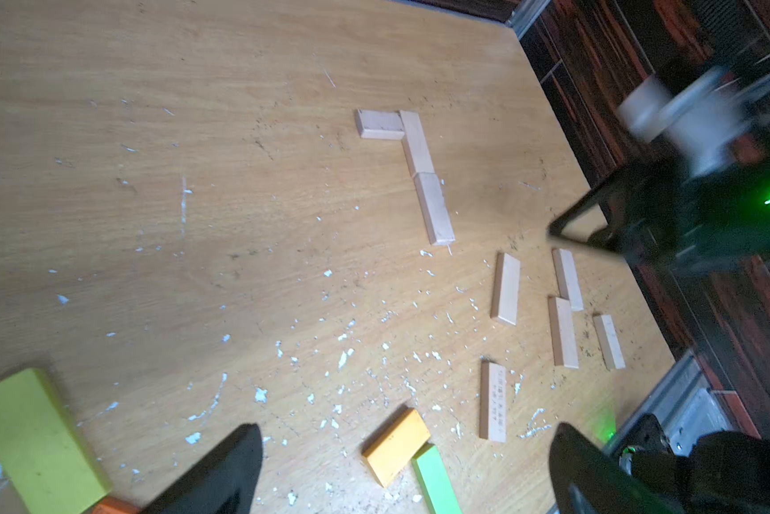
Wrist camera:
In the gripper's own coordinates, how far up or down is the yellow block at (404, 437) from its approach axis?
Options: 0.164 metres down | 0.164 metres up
0.164 metres down
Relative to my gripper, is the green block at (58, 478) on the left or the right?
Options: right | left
left
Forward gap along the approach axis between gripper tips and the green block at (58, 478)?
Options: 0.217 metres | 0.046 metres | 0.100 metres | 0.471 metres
0.046 metres
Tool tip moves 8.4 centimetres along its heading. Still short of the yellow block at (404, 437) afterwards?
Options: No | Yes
Yes
